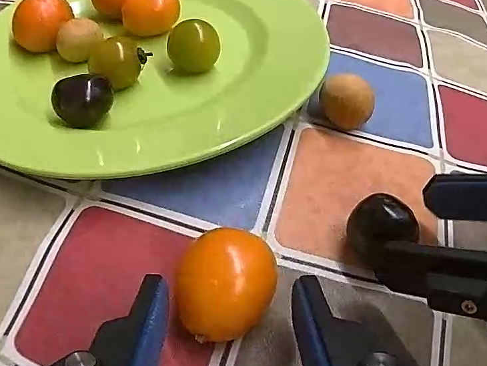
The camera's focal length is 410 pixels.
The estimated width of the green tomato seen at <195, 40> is 26 mm.
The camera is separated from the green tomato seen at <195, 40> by 192 mm.
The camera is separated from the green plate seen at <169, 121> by 173 mm.
